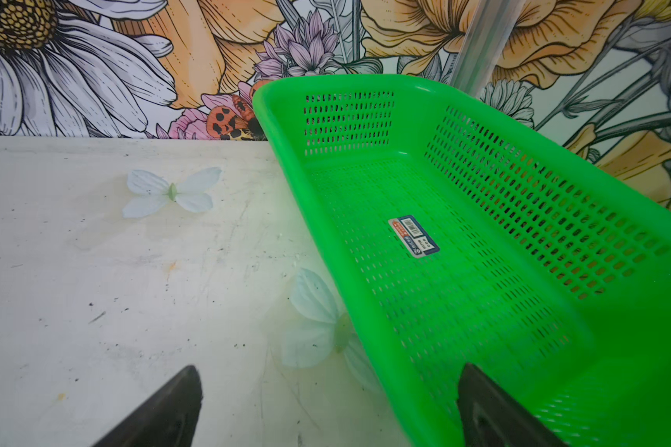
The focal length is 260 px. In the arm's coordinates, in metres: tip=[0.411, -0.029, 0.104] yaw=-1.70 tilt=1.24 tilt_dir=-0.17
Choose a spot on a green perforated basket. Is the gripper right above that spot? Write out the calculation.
Green perforated basket: pixel (559, 291)
Spot straight below the gripper: (312, 429)
Offset right in the picture ≈ 0.231 m
Offset up in the picture ≈ 0.099 m
Picture right, in the arm's axes = (cos(yaw), sin(yaw)) = (cos(-1.70), sin(-1.70)) = (-0.129, -0.992)
Picture up, in the arm's axes = (-sin(yaw), cos(yaw)) = (0.992, -0.129)
Move = offset right × picture right + offset up × picture up = 0.231 × (-0.129, -0.992) + 0.099 × (0.992, -0.129) = (0.068, -0.242) m
Goal = tip + move = (0.411, -0.029) + (0.068, -0.242) = (0.479, -0.271) m
Length of the move = √(0.068² + (-0.242)²) = 0.251 m
Lined up (within 0.02 m)? 0.251 ≥ 0.02, so no
